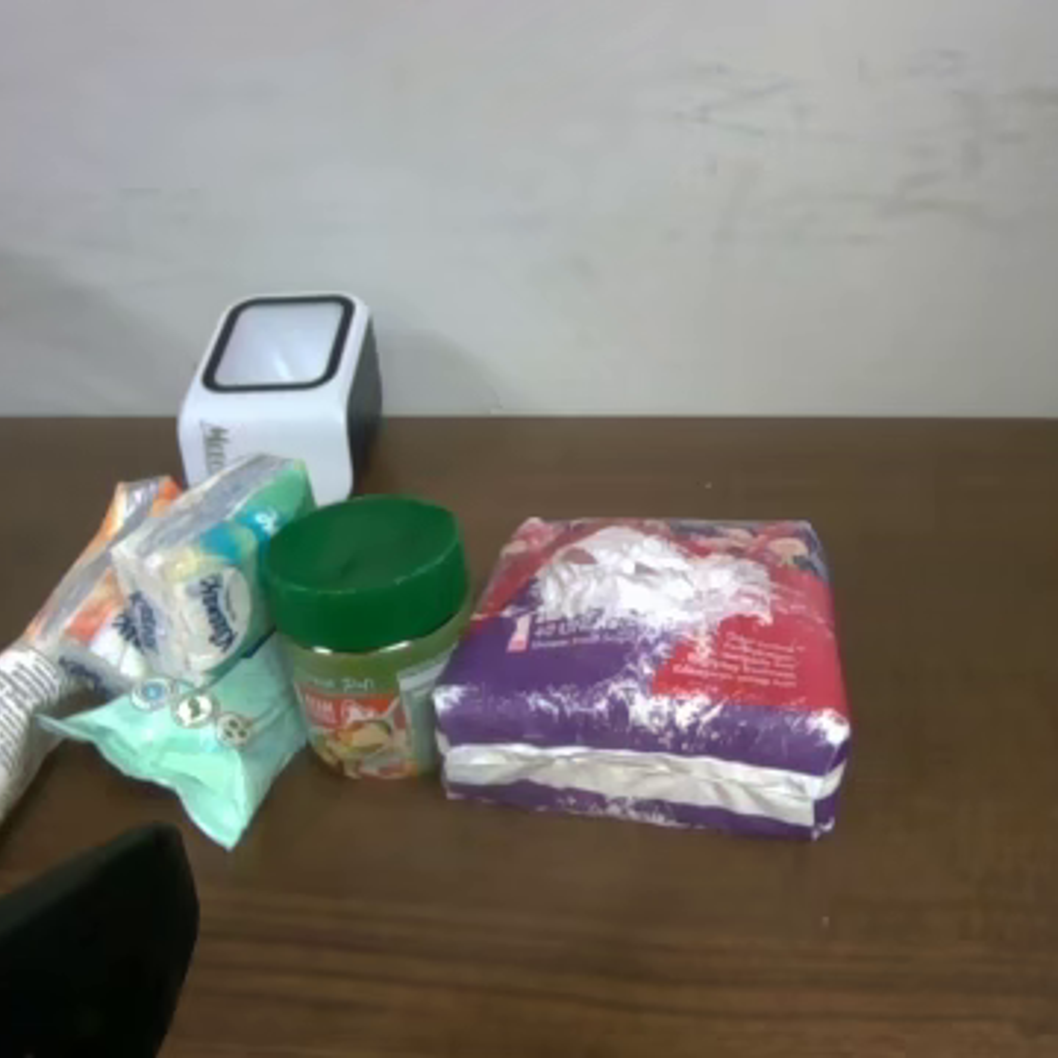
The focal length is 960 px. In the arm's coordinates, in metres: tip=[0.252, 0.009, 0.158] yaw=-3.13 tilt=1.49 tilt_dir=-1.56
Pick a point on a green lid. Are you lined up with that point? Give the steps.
Green lid: pixel (365, 568)
Spot straight below the gripper: below the picture
Error right in the picture ~ -0.101 m
Error up in the picture ~ 0.198 m
Picture right, in the arm's axes = (cos(yaw), sin(yaw)) = (cos(-3.13), sin(-3.13)) = (-1.000, -0.012)
Picture up, in the arm's axes = (-sin(yaw), cos(yaw)) = (0.012, -1.000)
Move = error right * picture right + error up * picture up = -0.101 * (-1.000, -0.012) + 0.198 * (0.012, -1.000) = (0.103, -0.197) m
Goal = tip + move = (0.252, 0.009) + (0.103, -0.197) = (0.355, -0.188) m
Length of the move = sqrt(0.103**2 + (-0.197)**2) = 0.222 m
Lined up (within 0.02 m)? 0.222 >= 0.02, so no
